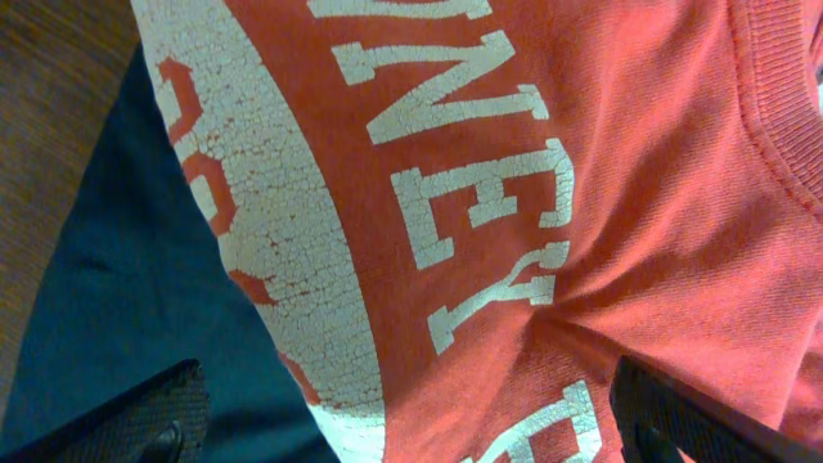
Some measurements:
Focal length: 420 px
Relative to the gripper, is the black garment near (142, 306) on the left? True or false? True
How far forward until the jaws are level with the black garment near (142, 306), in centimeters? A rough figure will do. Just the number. 4
